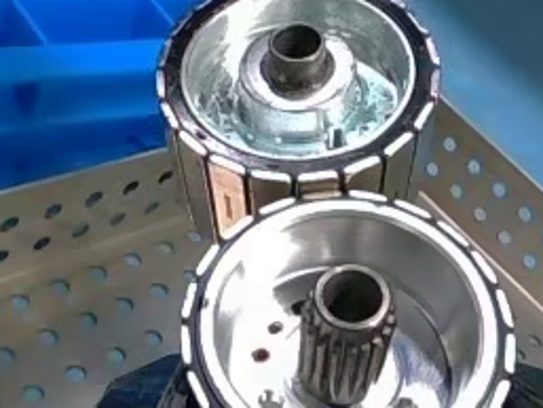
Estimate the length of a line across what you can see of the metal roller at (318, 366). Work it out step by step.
Physical size ≈ 3.4 cm
Endpoints: (189, 380), (515, 346)
Apparent size = sqrt((515 - 189)^2 + (380 - 346)^2) = 328 px
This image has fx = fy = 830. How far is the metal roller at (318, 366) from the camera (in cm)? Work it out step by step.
Depth = focal length * physical size / apparent size = 830 * 3.4 / 328 = 8.6 cm
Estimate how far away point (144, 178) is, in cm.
26.1
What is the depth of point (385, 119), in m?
0.108
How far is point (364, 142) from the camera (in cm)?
10.6
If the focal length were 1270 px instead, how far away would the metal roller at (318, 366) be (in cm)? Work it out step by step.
Depth = focal length * physical size / apparent size = 1270 * 3.4 / 328 = 13.2 cm
